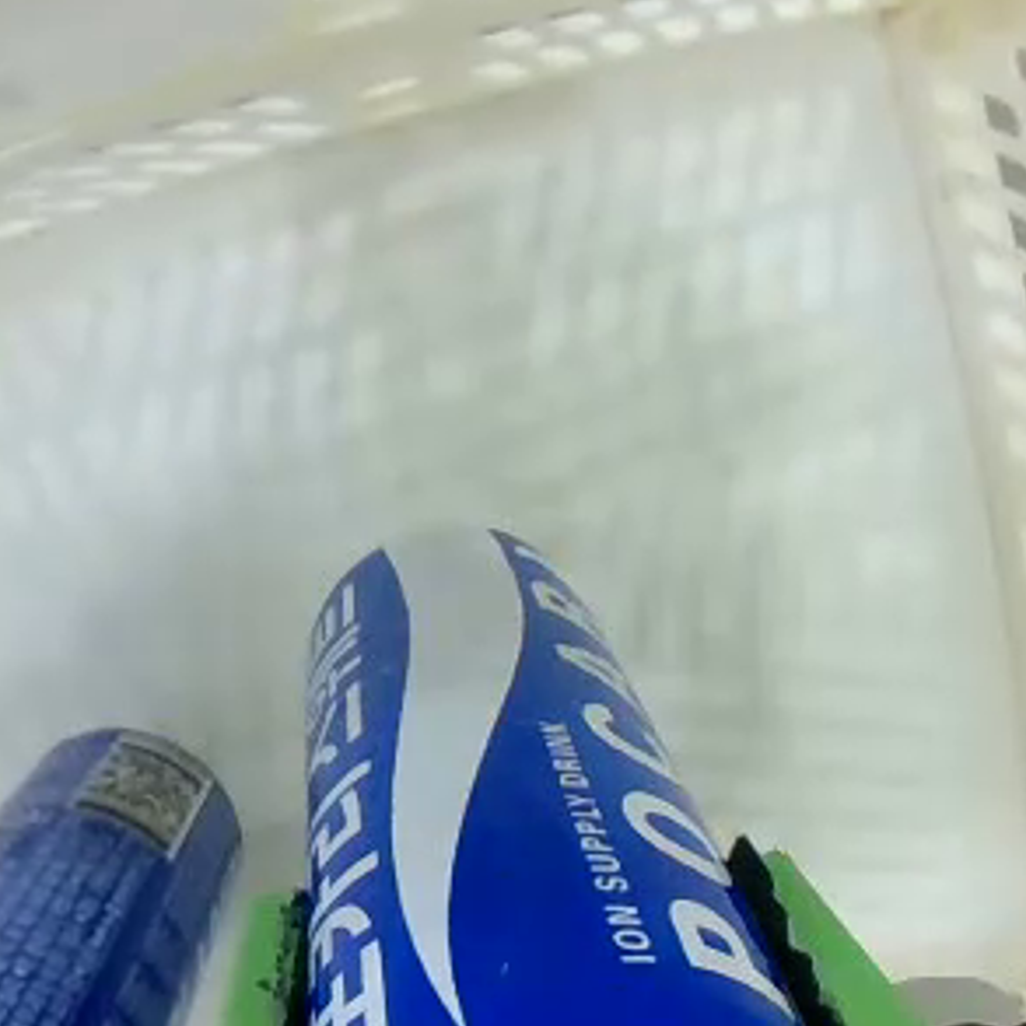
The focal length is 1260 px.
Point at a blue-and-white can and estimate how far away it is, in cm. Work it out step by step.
Location: (513, 814)
Edge pixels: (306, 987), (748, 913)
Apparent size = √((748 - 306)² + (987 - 913)²) = 448 px
Real size ≈ 4.6 cm
Distance from the camera = focal length × real size / apparent size = 1260 × 4.6 / 448 = 12.9 cm
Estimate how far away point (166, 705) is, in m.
0.270
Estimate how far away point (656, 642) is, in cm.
26.8
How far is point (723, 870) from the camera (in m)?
0.136
